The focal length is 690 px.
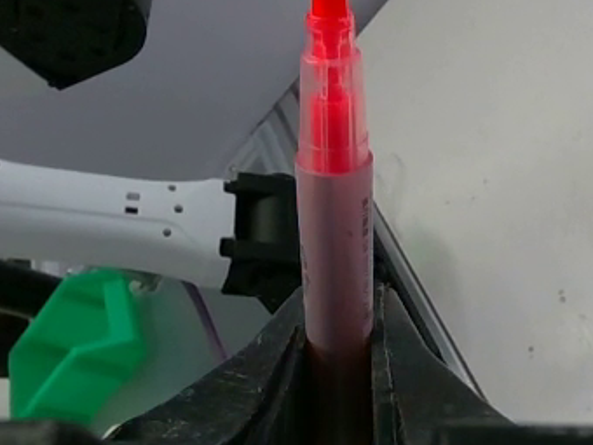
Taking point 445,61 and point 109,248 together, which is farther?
point 445,61

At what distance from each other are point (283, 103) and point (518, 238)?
36.9 centimetres

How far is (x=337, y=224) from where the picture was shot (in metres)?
0.099

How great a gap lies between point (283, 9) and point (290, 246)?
0.335 metres

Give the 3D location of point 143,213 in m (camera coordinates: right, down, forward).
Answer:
(-0.097, -0.006, 0.457)

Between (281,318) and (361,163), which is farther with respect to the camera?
(281,318)

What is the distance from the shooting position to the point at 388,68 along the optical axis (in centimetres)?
66.2

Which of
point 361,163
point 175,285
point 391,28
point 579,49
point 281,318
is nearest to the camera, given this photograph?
point 361,163

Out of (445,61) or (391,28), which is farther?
(391,28)

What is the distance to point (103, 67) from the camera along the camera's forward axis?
0.966ft

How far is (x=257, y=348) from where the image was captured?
108 mm

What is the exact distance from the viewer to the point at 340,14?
0.276 feet

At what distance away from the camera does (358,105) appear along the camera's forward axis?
9.1 cm

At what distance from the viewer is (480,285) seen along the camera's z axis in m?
0.488

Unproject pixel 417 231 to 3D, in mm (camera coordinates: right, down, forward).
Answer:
(100, 7, 556)

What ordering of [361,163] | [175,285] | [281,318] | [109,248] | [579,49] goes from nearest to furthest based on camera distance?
[361,163] → [281,318] → [109,248] → [579,49] → [175,285]

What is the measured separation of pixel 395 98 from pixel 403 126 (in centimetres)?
3.7

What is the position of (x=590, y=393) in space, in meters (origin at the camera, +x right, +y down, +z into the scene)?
(0.178, 0.104, 0.399)

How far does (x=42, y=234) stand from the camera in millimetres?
444

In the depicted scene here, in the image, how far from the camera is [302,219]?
102 millimetres

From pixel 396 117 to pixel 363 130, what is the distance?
0.546 metres

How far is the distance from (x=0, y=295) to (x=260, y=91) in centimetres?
44.2

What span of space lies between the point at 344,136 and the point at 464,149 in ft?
1.566
